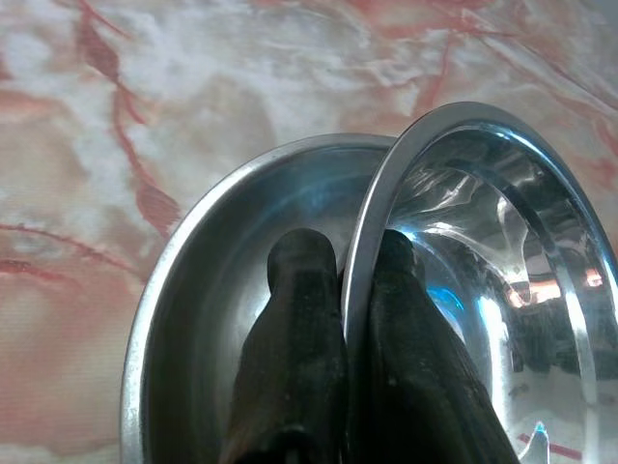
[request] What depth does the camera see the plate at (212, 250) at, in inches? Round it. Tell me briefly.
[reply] Looking through the camera, the plate at (212, 250) is about 5in away.
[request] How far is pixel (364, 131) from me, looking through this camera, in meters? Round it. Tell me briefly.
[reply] Pixel (364, 131) sits 0.21m from the camera.
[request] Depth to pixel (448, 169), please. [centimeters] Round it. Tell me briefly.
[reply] Along the camera's viewing axis, pixel (448, 169) is 13cm out.
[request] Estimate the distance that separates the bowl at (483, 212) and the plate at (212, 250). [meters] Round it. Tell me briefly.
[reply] The segment joining the bowl at (483, 212) and the plate at (212, 250) has a length of 0.10m.
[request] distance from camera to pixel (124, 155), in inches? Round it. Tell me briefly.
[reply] The distance from the camera to pixel (124, 155) is 6in.
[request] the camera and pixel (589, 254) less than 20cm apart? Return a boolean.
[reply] true
